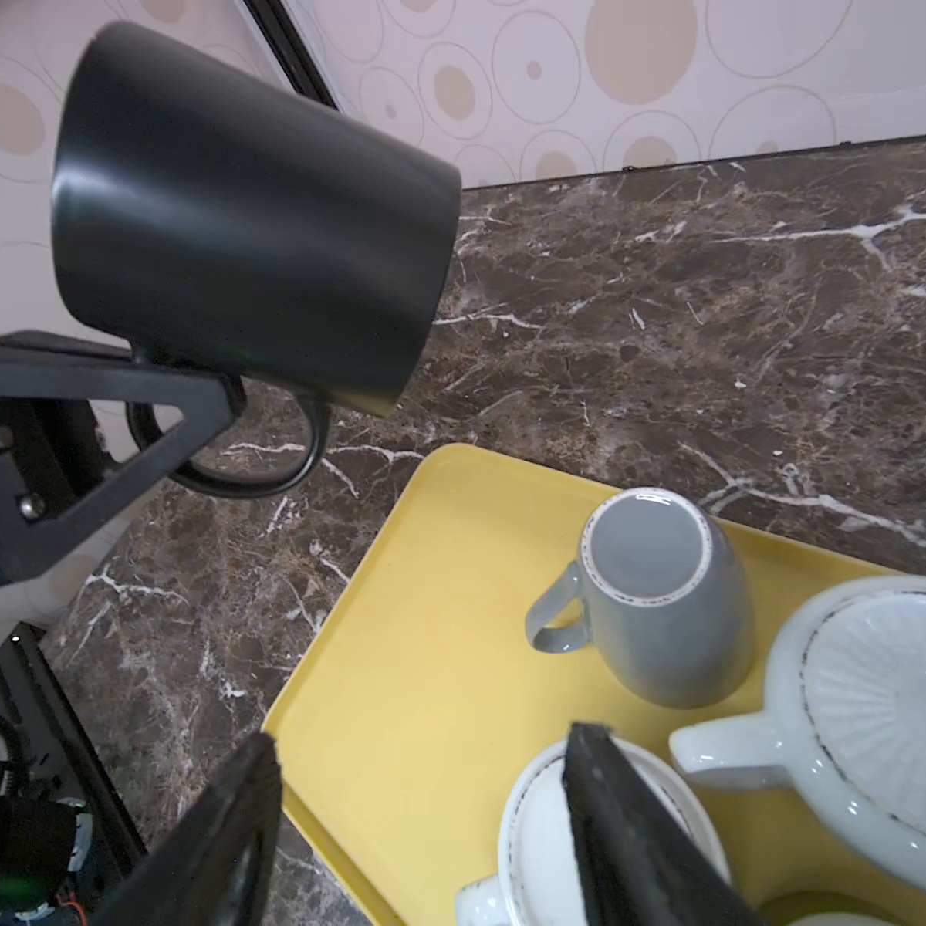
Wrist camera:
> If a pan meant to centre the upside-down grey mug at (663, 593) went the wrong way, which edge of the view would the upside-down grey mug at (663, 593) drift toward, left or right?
Right
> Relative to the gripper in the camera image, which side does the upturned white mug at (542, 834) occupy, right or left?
Right
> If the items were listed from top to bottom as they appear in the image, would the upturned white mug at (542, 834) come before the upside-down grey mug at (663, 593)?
No
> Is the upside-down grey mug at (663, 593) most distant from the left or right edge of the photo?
Left
